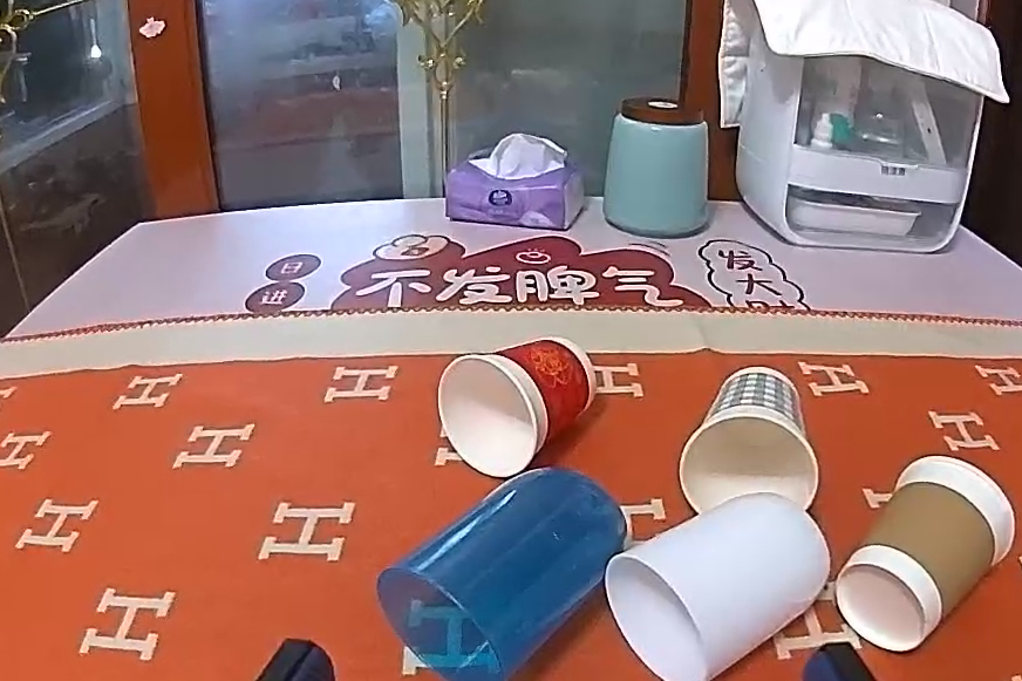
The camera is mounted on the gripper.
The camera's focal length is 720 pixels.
**Question:** I'm curious how wide the blue translucent cup at (503, 579) is.
[a] 2.5 in [b] 6.6 in [c] 10.6 in [d] 4.1 in
**Answer:** [a] 2.5 in

**Question:** Which object, the teal canister or the white cup at (714, 603), has more distance to the camera?
[a] the teal canister [b] the white cup
**Answer:** [a] the teal canister

**Question:** Tell me which of the red paper cup at (515, 403) and the brown-sleeved paper cup at (925, 550) is more distant from the lens.
[a] the brown-sleeved paper cup [b] the red paper cup
**Answer:** [b] the red paper cup

**Question:** How long is the blue translucent cup at (503, 579) in actual size?
[a] 4.7 in [b] 1.9 in [c] 3.0 in [d] 7.5 in
**Answer:** [a] 4.7 in

**Question:** Which sits in front relative to the camera, the cloth or the checked paper cup at (749, 444)?
[a] the checked paper cup [b] the cloth
**Answer:** [a] the checked paper cup

